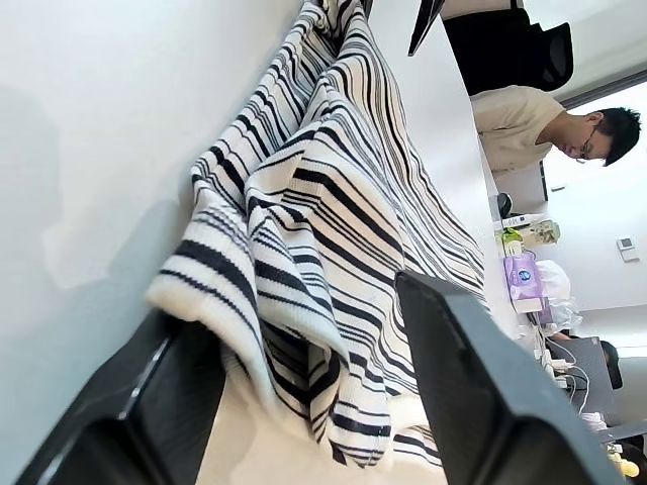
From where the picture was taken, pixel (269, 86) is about 135 mm away.
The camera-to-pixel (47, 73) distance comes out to 78 mm.
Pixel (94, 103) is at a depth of 86 mm.
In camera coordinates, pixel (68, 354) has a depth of 71 mm.
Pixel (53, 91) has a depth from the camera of 78 mm.
